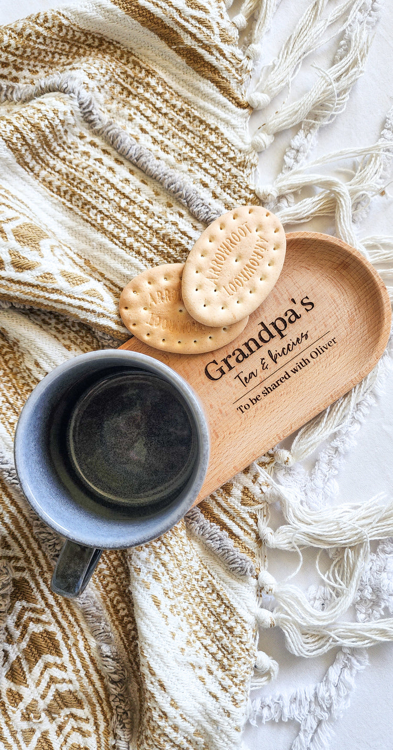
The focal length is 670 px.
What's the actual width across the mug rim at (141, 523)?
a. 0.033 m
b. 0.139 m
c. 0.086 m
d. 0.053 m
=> c
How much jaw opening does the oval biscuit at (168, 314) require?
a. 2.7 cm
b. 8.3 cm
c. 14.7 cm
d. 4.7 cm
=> d
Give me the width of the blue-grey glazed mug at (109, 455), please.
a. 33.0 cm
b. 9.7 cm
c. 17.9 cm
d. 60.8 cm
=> b
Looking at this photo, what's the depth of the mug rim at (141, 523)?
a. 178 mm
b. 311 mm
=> b
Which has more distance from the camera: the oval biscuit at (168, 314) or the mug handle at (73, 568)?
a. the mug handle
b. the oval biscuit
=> b
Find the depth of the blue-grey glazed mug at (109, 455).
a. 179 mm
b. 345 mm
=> b
